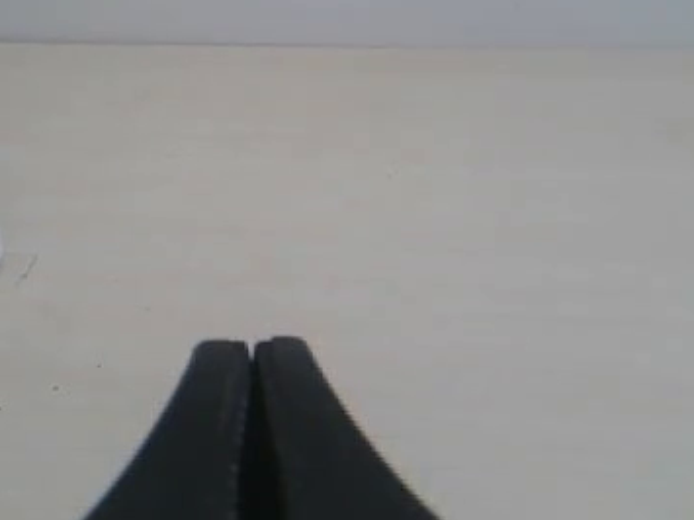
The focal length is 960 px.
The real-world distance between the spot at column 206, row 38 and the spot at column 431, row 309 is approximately 32.9 cm.
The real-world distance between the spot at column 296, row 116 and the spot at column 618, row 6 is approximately 24.9 cm.
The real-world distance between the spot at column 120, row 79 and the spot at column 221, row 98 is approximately 7.8 cm.
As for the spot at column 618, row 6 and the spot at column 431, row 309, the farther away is the spot at column 618, row 6.
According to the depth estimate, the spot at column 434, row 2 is 67.6 cm from the camera.
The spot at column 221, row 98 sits 61.9 cm from the camera.
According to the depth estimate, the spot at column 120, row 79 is 63.8 cm from the camera.
